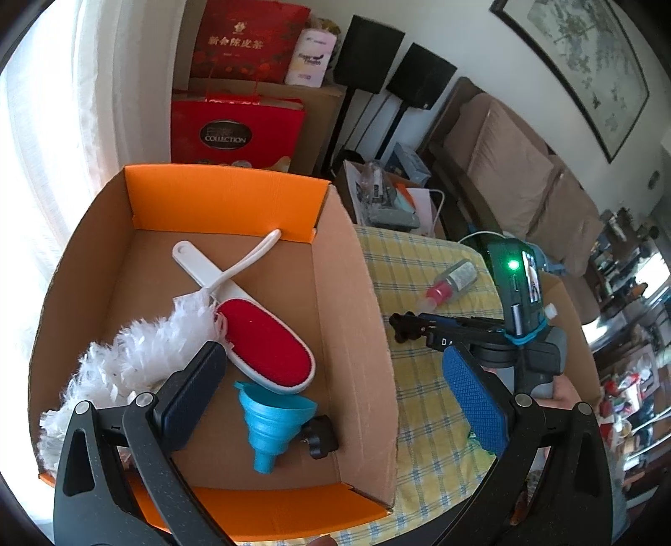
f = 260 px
distance from camera to the spot at pixel x=298, y=321?
Options: 0.263 m | 0.127 m
0.263 m
Now determine: the spot at pixel x=237, y=413 or the spot at pixel x=332, y=345, which is farther from the camera?
Options: the spot at pixel x=237, y=413 | the spot at pixel x=332, y=345
the spot at pixel x=332, y=345
Of the two, the spot at pixel x=118, y=220 and the spot at pixel x=448, y=390, which is closest to the camera?
Options: the spot at pixel x=448, y=390 | the spot at pixel x=118, y=220
the spot at pixel x=118, y=220
What is the true 3D distance from the spot at pixel x=298, y=321 to the spot at pixel x=118, y=220?
Options: 0.231 m | 0.062 m | 0.119 m | 0.448 m
0.231 m
Judging from the image, how far is the spot at pixel x=339, y=300 from the spot at pixel x=299, y=217?
Options: 0.491 m | 0.236 m | 0.113 m | 0.055 m
0.113 m
closest to cam between the spot at pixel x=299, y=217 and the spot at pixel x=339, y=300?
Options: the spot at pixel x=339, y=300 | the spot at pixel x=299, y=217
the spot at pixel x=339, y=300
